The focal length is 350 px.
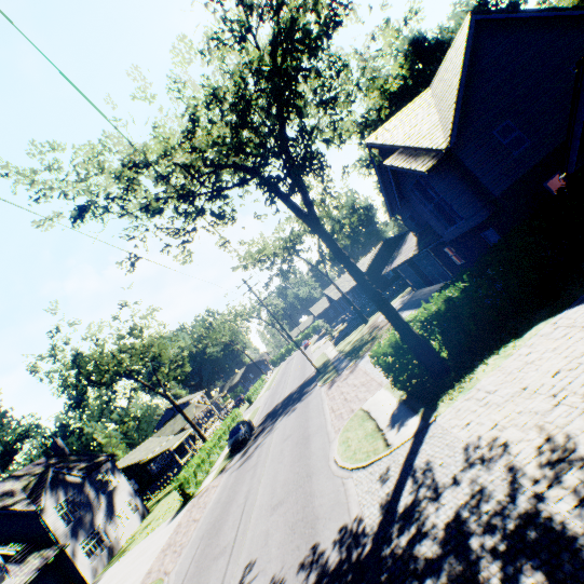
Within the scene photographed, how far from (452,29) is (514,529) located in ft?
199

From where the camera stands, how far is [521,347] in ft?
34.5

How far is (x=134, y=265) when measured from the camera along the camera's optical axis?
47.5 feet

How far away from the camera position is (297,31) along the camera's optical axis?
8.89m

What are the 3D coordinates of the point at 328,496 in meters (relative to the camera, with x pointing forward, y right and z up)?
(10.99, 1.17, -6.53)

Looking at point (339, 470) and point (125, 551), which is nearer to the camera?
point (339, 470)

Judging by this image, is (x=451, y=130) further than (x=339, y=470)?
Yes

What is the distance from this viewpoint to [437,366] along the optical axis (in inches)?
495

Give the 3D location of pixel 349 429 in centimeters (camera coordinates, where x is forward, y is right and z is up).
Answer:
(1463, 243, -583)

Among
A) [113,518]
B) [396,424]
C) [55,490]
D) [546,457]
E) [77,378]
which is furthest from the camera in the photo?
[77,378]

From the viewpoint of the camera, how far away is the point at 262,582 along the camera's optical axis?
30.8 feet

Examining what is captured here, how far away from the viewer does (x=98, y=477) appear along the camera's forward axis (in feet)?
108

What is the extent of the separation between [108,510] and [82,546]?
13.6 feet

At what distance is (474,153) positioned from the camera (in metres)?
17.2

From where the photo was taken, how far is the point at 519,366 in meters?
9.68

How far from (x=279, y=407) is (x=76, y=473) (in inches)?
747

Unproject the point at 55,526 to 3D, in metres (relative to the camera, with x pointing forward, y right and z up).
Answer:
(26.25, -18.24, -18.09)

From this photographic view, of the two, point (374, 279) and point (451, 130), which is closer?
point (451, 130)

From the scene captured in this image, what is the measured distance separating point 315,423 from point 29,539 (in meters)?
25.0

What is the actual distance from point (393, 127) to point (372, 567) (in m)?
22.2

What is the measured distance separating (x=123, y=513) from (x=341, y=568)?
3380 centimetres

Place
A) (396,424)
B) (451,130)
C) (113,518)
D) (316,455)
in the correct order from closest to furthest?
1. (396,424)
2. (316,455)
3. (451,130)
4. (113,518)

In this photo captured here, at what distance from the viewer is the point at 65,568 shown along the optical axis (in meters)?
25.5
